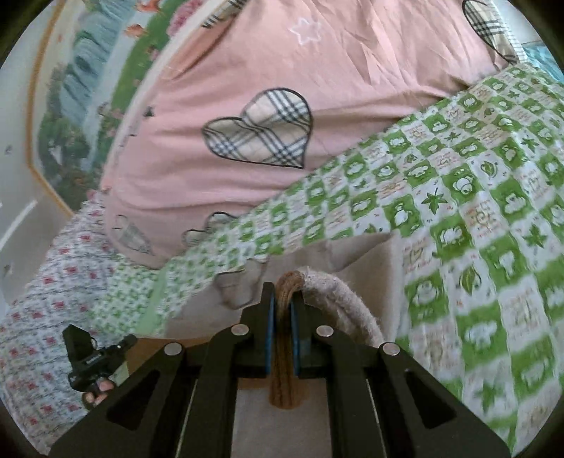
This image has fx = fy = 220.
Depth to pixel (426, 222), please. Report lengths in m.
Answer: 0.18 m.
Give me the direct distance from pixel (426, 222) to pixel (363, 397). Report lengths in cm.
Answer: 19 cm.
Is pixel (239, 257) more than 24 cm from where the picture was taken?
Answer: Yes.
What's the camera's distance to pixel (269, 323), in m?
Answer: 0.08 m.
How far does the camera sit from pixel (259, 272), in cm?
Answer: 32 cm.
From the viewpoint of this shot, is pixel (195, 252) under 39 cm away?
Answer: No.
